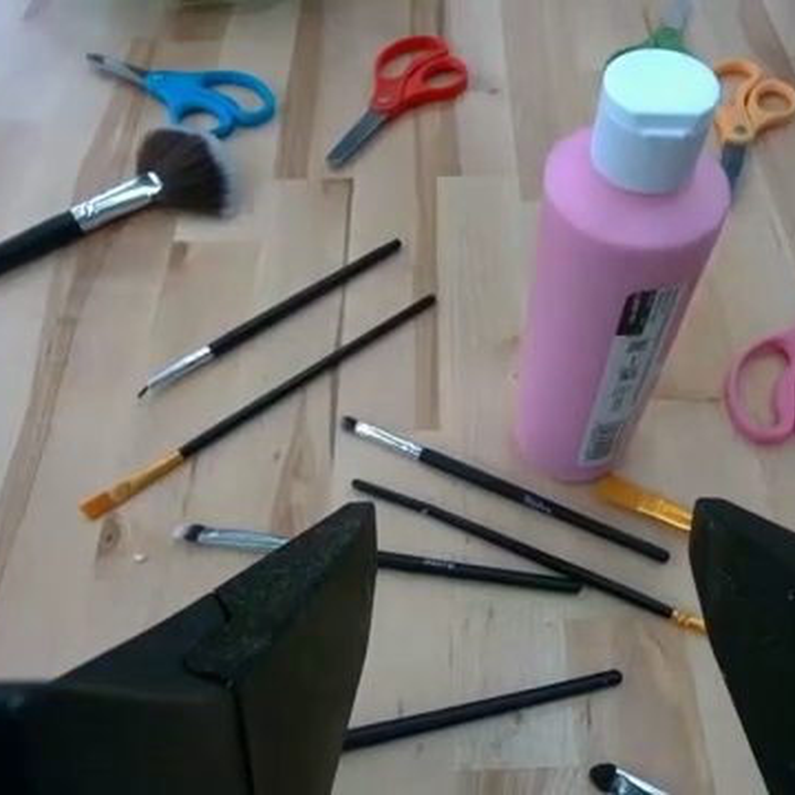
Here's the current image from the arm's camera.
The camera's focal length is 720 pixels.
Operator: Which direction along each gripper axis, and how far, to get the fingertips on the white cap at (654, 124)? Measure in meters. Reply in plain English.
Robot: Using the gripper's own axes, the move from the fingertips to the white cap at (654, 124) is 0.031 m to the right, 0.060 m up and 0.076 m forward.
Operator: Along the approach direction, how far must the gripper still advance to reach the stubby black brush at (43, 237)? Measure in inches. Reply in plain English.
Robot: Ignoring sideways offset, the stubby black brush at (43, 237) is ahead of the fingertips along the gripper's axis by 10.0 in.
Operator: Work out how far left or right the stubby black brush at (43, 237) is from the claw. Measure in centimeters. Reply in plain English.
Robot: Laterally, the stubby black brush at (43, 237) lies away from the gripper tips by 22.0 cm to the left.
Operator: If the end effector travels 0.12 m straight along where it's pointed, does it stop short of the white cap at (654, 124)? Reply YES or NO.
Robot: NO.
